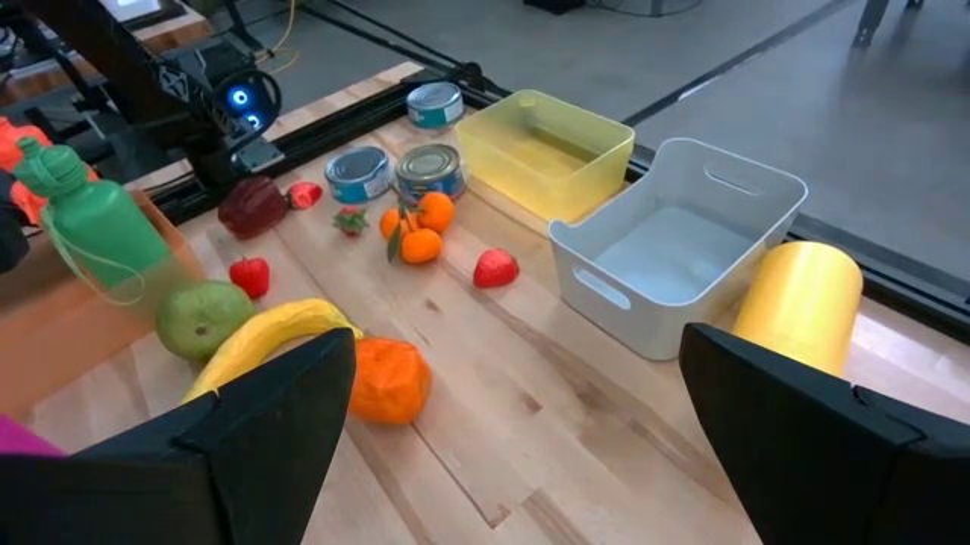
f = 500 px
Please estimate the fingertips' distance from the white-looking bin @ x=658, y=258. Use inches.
16 inches

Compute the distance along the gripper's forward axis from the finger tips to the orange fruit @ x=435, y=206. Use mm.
432 millimetres

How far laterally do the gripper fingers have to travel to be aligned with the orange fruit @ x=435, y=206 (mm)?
left by 63 millimetres

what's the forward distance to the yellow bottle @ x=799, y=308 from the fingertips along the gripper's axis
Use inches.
8 inches

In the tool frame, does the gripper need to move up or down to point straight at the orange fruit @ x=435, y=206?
down

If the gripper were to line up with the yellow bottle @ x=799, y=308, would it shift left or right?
right

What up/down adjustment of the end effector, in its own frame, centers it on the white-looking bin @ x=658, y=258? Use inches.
down by 4 inches

